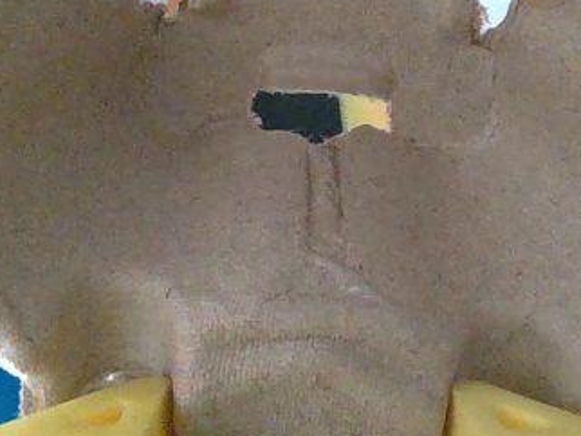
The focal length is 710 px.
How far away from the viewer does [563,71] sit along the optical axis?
0.289 ft

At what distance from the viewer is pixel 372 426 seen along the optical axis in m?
0.09

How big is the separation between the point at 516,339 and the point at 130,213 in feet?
0.17

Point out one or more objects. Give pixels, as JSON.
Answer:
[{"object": "carrier", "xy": [323, 87]}]

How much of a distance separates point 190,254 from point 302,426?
0.080ft

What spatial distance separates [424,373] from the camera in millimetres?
84

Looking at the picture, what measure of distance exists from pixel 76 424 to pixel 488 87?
66 mm

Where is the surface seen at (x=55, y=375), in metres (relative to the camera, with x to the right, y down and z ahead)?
(-0.028, 0.019, 0.088)

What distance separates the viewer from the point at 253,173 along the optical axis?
0.313ft

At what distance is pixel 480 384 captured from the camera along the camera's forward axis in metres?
0.09

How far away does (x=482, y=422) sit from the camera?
7.9 cm

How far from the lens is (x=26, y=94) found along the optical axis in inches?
3.16

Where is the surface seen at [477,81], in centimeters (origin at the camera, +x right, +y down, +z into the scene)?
(2.5, -1.8, 9.5)

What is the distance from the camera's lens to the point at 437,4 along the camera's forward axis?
0.09 meters
